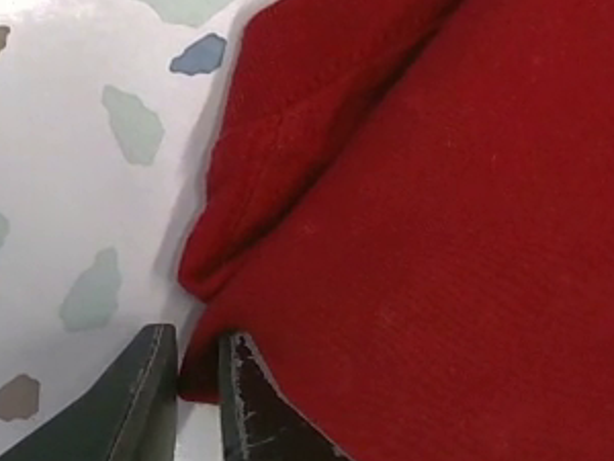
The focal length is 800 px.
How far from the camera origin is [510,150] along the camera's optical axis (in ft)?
0.524

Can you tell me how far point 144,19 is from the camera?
0.465 ft

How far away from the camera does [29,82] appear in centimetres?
13.7

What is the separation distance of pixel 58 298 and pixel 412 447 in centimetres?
7.6

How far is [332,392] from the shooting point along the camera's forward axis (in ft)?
0.514

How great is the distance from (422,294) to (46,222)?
0.073 metres

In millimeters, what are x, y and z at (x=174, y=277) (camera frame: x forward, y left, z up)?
(153, 26, -9)

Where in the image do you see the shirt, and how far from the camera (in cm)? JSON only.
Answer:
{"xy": [555, 123], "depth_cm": 16.2}

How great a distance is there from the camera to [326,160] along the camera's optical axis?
0.153m

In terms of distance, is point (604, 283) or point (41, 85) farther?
point (604, 283)

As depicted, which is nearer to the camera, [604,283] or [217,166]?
[217,166]

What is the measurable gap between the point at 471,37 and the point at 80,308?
0.294 feet

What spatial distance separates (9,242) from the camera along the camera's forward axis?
0.141 metres

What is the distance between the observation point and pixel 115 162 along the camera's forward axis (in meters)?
0.145

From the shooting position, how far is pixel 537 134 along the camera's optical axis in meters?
0.161

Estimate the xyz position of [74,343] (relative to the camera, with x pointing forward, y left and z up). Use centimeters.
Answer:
(14.9, 4.4, -2.1)

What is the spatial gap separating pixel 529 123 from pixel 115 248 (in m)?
0.084
